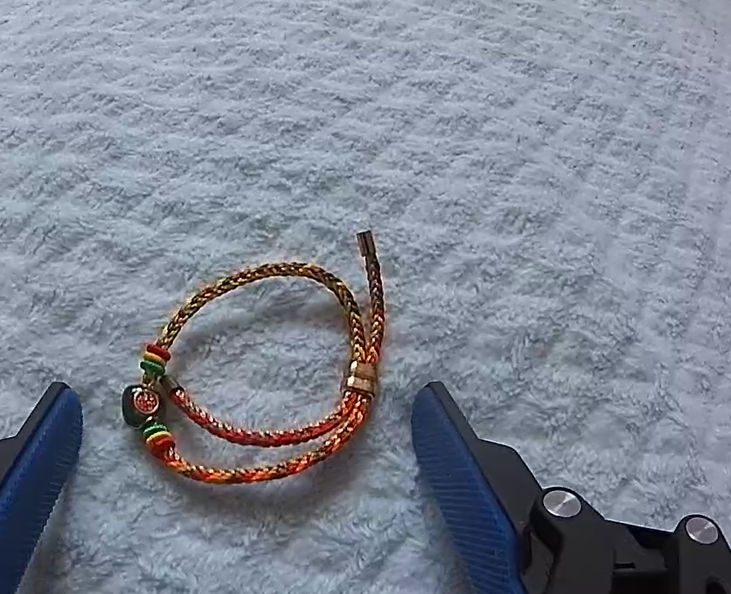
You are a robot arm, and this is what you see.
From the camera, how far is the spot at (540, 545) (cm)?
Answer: approximately 7.5 cm
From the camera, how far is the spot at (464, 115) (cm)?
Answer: approximately 17.5 cm
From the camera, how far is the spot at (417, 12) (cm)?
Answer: approximately 21.2 cm
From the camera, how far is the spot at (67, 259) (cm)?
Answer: approximately 12.5 cm
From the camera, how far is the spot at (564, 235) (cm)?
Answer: approximately 15.2 cm
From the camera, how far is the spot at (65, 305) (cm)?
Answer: approximately 11.9 cm
